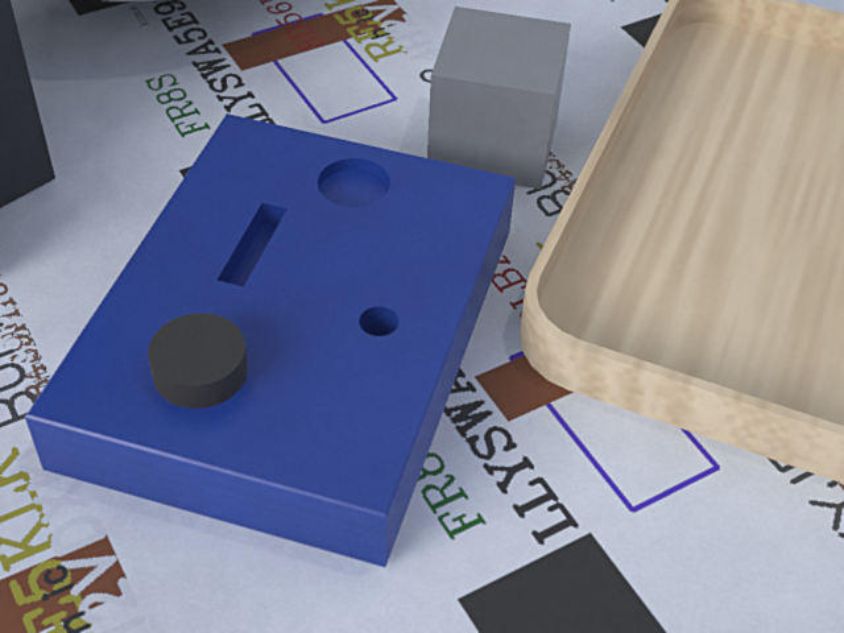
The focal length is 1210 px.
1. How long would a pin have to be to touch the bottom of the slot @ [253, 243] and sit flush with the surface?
About 0.7 cm
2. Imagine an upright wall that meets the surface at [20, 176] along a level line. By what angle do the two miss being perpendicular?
About 90°
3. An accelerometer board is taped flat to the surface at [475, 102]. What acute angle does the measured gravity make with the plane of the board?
About 0°
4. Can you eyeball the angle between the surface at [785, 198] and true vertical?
About 90°
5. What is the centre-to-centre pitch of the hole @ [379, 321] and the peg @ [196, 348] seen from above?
About 4.2 cm
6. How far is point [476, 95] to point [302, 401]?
About 10.5 cm
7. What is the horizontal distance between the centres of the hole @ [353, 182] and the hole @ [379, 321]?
About 4.8 cm
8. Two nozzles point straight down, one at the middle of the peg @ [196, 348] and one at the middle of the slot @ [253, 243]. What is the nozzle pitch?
About 4.1 cm
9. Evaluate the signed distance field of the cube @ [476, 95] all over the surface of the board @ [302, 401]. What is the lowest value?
About 1.7 cm
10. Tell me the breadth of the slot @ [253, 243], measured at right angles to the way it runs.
About 0.7 cm
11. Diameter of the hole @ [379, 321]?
About 0.9 cm
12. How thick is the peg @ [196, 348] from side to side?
About 2.1 cm
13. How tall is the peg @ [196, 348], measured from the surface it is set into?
About 0.8 cm
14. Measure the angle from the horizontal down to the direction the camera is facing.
About 48°
